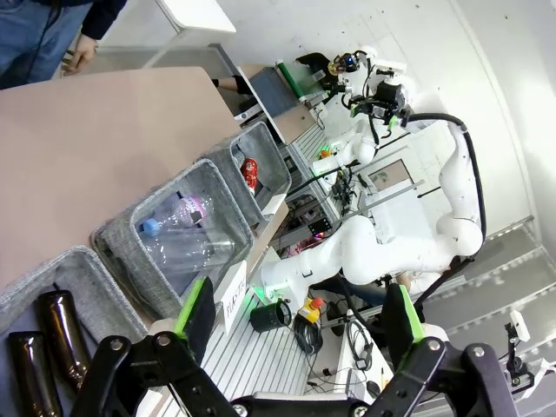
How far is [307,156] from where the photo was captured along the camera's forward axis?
2.028 meters

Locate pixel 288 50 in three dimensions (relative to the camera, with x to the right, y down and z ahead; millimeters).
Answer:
(116, -1743, 3081)

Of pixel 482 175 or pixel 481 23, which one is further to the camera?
pixel 482 175

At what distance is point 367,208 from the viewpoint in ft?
6.342

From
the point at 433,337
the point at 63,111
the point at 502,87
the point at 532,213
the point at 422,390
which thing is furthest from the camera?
the point at 532,213

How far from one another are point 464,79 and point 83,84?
10.855 feet

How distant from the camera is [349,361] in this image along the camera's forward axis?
3.603 feet

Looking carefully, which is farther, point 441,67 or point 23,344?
point 441,67

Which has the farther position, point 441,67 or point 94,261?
point 441,67

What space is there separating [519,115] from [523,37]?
878 millimetres

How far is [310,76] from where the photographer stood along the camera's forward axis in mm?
2284

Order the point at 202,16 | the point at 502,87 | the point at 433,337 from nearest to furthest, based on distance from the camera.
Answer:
1. the point at 433,337
2. the point at 202,16
3. the point at 502,87

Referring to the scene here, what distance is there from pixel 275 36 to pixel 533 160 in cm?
308.4

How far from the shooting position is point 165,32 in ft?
7.101

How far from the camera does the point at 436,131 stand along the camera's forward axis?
2.976 metres

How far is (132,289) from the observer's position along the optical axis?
1.532 feet

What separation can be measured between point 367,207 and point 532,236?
8.368 ft

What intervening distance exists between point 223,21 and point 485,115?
2.798 meters

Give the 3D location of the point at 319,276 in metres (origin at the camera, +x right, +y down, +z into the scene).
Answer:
(0.131, 0.201, 0.980)

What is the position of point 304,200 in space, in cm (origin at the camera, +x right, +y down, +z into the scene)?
(19.2, -9.4, 228.5)

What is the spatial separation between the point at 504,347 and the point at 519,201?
1.789 metres

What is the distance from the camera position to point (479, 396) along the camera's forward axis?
0.071 metres

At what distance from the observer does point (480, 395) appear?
7.1 centimetres
